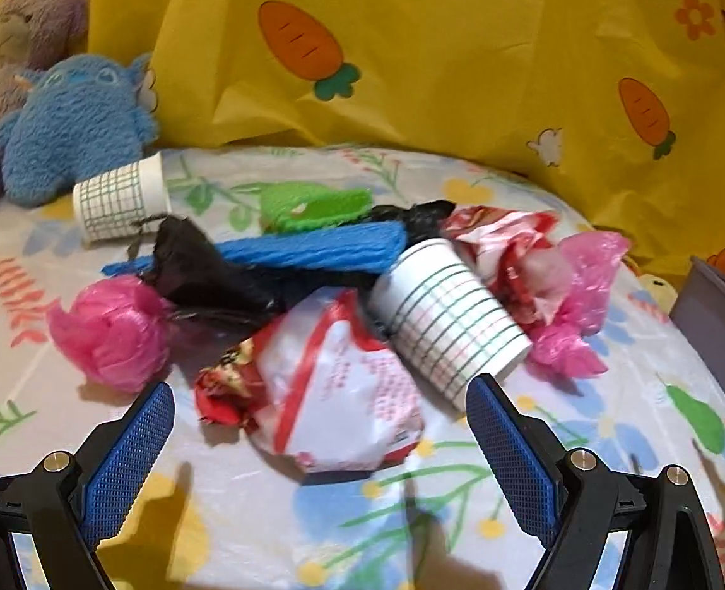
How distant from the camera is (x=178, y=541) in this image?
11.6 cm

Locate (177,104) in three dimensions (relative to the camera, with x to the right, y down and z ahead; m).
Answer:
(-0.204, -0.215, 0.357)

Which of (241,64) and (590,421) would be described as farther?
(241,64)

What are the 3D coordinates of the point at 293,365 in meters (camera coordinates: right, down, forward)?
(-0.026, 0.027, 0.144)

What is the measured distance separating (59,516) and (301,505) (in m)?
0.113

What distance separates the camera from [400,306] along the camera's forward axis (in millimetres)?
198

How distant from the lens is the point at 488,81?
39.3cm

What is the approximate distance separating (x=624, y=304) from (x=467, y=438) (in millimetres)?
260

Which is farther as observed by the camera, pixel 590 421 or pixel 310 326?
pixel 590 421

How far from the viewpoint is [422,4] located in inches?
14.02

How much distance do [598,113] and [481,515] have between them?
584 mm

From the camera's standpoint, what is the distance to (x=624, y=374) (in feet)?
0.801

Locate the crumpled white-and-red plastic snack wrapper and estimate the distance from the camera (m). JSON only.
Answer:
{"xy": [338, 383], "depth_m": 0.145}

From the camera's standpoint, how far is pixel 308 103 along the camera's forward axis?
470 mm

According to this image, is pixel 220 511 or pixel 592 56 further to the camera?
pixel 592 56

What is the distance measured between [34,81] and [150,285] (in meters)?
0.396

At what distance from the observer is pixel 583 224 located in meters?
0.439

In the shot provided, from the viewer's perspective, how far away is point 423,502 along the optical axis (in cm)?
15.2
